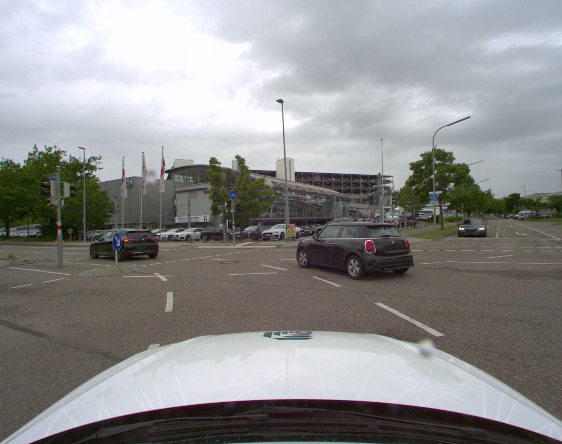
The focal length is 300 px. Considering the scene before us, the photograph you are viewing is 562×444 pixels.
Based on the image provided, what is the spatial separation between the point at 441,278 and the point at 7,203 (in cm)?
5057

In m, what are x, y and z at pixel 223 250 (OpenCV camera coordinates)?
(-3.38, 1.64, 17.68)

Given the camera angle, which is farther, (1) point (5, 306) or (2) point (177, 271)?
(2) point (177, 271)

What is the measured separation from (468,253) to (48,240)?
46864mm

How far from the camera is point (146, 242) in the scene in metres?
12.7

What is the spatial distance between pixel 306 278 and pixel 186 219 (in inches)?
1830

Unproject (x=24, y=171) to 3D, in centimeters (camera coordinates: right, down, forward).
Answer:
(-3182, -618, 3738)

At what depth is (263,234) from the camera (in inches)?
978

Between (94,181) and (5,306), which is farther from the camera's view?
(94,181)

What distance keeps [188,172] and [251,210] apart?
1441 inches

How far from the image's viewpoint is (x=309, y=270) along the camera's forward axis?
8.97m

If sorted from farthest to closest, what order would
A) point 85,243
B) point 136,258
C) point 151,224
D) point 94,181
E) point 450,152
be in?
point 151,224 > point 94,181 > point 85,243 > point 450,152 > point 136,258

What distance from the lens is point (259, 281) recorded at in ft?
24.3

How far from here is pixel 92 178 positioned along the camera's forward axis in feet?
119

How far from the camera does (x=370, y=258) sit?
691 cm

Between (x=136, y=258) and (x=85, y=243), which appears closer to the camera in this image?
(x=136, y=258)

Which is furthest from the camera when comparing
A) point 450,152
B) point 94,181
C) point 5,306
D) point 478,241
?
point 94,181

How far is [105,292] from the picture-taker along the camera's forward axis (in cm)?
694

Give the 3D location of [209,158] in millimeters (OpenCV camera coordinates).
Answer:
(-5517, -4848, 23247)

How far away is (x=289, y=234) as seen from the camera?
2161 centimetres

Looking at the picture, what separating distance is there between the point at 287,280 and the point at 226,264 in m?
4.29

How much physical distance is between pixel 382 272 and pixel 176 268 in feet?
22.1

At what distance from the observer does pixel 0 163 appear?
37.6 meters
